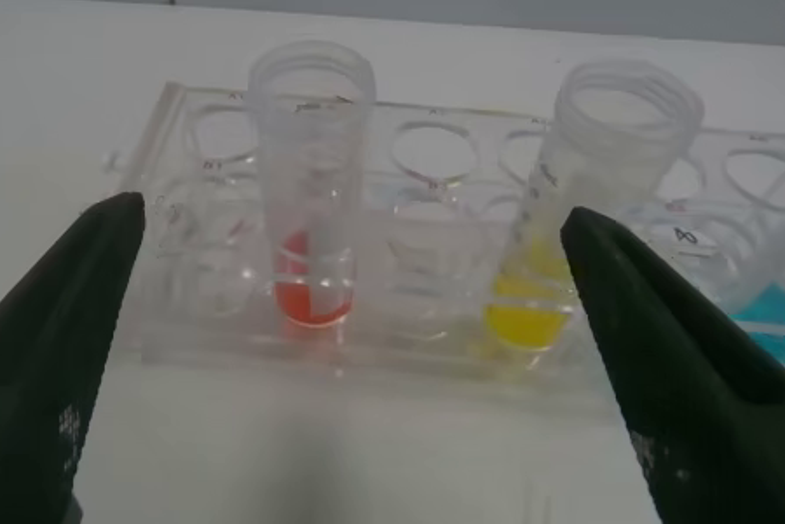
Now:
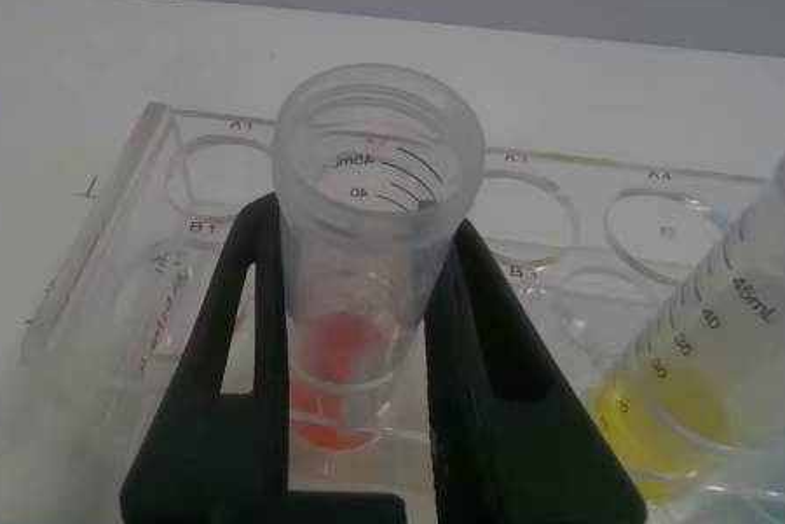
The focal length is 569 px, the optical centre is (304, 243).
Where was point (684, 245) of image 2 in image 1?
hidden
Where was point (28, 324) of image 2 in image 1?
hidden
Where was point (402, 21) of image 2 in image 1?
[362, 20]
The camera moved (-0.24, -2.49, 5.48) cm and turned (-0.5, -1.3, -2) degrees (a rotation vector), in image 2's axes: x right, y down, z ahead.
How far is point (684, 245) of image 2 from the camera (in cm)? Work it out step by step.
Match in image 1: hidden, so can't triangulate
Estimated depth ≈ 22.2 cm
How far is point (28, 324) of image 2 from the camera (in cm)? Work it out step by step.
Match in image 1: hidden, so can't triangulate
Estimated depth ≈ 19.4 cm
